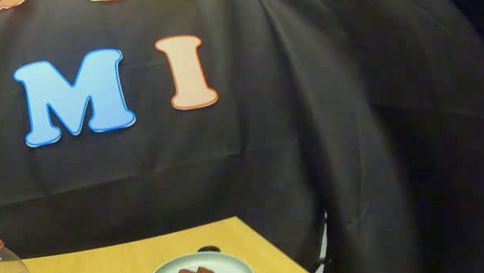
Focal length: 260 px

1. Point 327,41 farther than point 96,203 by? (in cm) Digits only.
11.5
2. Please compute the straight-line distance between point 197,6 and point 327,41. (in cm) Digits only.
48.1
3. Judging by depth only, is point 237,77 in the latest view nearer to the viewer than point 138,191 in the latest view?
No.
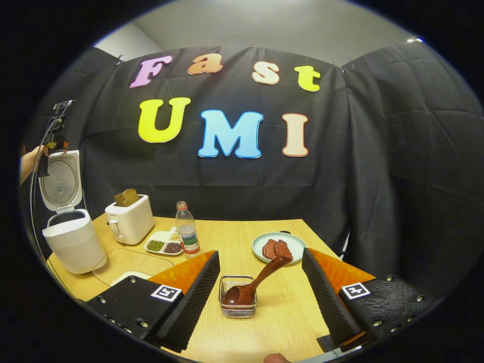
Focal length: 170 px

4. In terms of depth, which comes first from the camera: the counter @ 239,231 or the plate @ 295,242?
plate
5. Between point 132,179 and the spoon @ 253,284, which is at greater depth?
point 132,179
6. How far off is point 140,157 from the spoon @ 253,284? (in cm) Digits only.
94.8
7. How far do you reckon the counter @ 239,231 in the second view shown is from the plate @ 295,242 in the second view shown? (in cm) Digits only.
24.9
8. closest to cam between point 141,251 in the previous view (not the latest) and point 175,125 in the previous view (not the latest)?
point 141,251 in the previous view (not the latest)
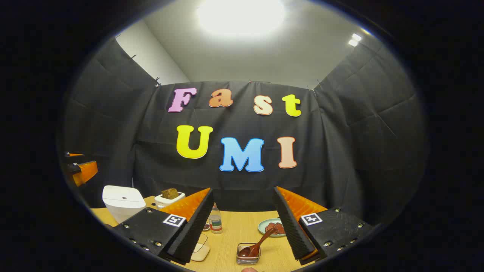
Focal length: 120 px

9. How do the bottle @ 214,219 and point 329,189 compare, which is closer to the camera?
bottle @ 214,219
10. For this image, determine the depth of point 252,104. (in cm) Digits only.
113.1
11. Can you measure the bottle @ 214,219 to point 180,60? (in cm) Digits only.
325.0
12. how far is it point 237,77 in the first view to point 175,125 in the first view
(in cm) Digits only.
29.1
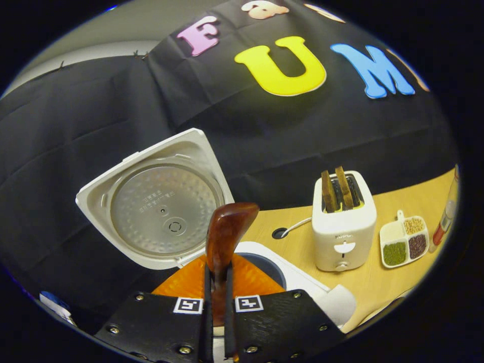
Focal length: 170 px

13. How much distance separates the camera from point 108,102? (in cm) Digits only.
58.7
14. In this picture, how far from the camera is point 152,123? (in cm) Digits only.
79.1
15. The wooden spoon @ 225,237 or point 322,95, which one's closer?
wooden spoon @ 225,237
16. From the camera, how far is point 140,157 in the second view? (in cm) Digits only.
84.2
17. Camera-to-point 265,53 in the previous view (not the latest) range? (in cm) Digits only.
181.5
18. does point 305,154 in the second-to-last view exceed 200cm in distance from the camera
No.
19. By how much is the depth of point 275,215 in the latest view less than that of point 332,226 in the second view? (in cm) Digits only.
25.1
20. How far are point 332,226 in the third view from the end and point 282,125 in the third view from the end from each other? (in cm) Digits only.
76.3
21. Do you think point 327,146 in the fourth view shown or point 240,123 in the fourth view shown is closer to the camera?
point 327,146 in the fourth view shown
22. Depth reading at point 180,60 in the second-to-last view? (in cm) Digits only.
200.2
